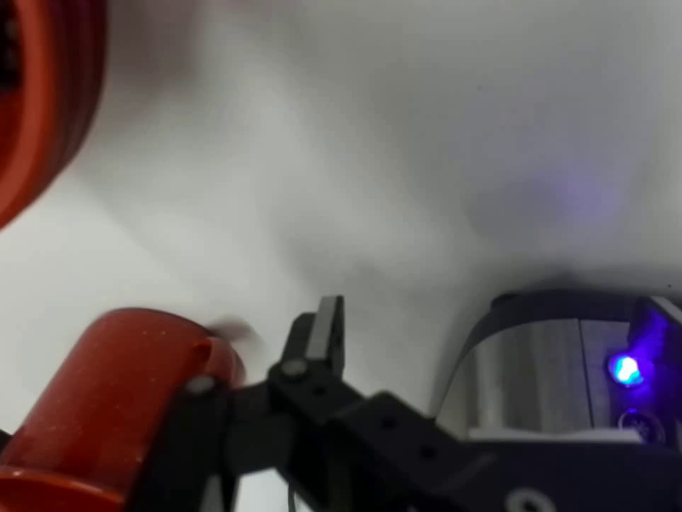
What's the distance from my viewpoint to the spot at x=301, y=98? 15.0 centimeters
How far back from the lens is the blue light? 14.1 centimeters
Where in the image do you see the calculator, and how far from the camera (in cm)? I don't see a calculator.
